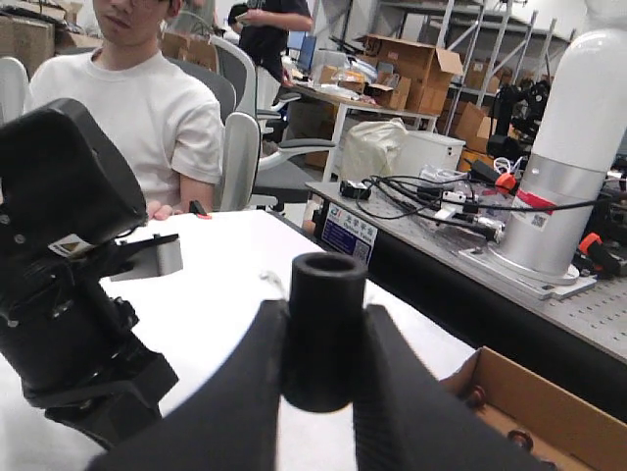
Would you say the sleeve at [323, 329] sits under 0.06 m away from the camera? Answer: no
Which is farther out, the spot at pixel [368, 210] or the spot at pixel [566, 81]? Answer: the spot at pixel [368, 210]
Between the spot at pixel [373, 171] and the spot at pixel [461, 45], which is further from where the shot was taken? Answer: the spot at pixel [461, 45]
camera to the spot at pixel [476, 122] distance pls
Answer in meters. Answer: approximately 3.84 m
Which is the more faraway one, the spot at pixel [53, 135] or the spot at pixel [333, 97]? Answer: the spot at pixel [333, 97]
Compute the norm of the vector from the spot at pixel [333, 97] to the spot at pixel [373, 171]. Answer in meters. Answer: approximately 0.61 m
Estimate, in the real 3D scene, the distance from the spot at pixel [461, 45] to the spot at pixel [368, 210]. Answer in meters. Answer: approximately 4.32 m
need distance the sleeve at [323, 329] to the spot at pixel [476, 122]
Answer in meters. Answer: approximately 4.01 m
